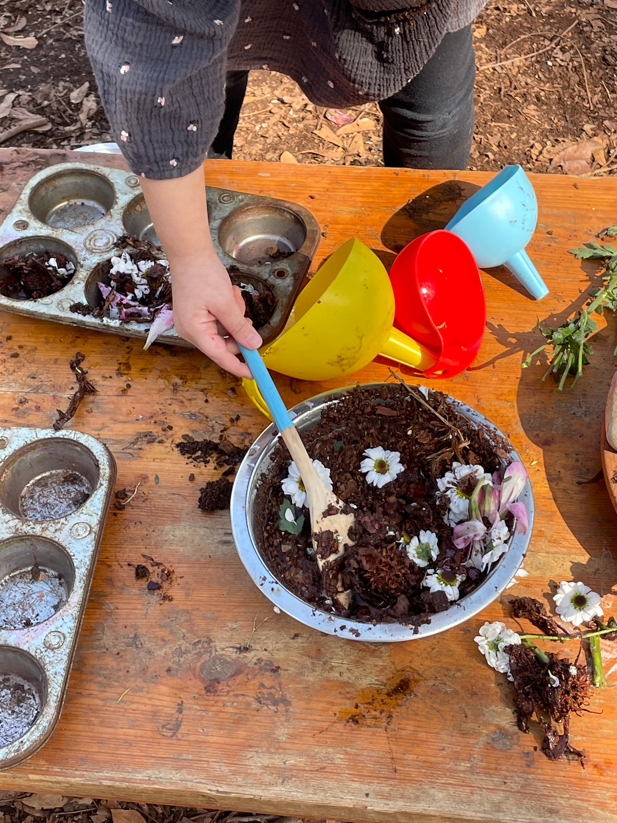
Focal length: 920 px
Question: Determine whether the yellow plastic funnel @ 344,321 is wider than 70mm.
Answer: yep

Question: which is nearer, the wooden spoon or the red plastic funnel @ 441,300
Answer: the wooden spoon

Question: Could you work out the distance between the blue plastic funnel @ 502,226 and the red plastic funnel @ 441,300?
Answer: 70mm

